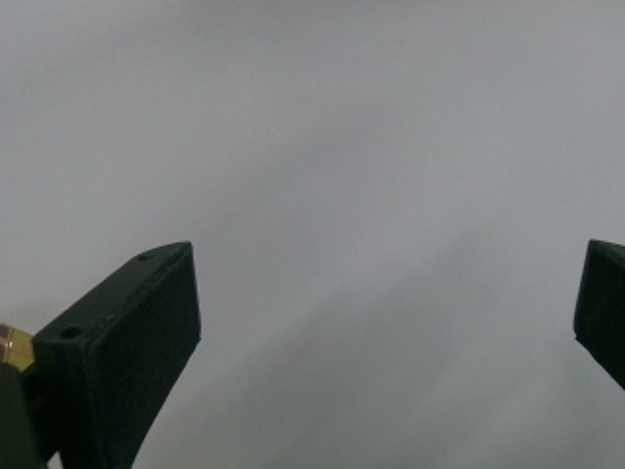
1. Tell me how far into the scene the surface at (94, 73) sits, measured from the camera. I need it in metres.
about 0.208 metres
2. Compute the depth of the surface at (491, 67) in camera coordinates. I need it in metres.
about 0.183 metres
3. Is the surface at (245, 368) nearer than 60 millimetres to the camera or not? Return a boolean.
false
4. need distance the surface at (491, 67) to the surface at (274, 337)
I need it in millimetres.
about 149 millimetres
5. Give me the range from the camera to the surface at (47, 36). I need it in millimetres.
about 227 millimetres
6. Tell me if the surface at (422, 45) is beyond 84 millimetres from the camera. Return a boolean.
true
